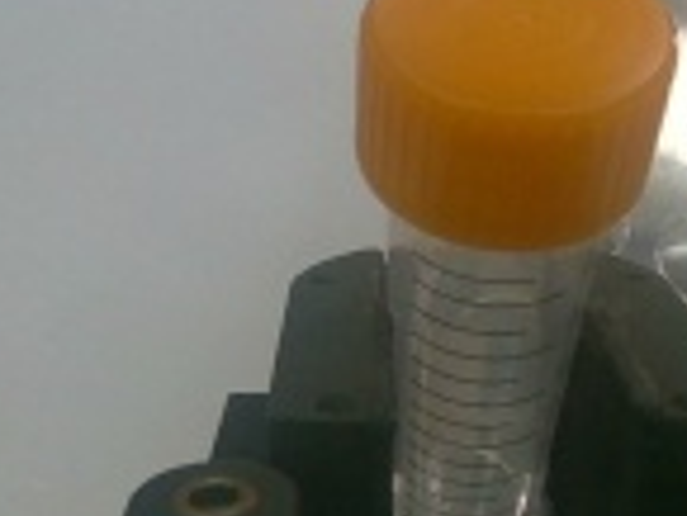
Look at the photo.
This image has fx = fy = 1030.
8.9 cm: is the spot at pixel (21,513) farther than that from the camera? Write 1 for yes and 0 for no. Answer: 1
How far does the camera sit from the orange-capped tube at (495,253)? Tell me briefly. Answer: It's about 6.2 cm away.
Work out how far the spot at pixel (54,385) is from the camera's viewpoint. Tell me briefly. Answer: 21.3 cm or so.
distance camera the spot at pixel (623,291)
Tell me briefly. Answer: The depth is 8.8 cm.
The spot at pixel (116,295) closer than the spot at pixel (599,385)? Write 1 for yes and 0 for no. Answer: 0
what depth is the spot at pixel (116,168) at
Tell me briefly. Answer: Close to 25.6 cm.
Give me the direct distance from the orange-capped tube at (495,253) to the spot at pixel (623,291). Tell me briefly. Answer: Roughly 3.1 cm.
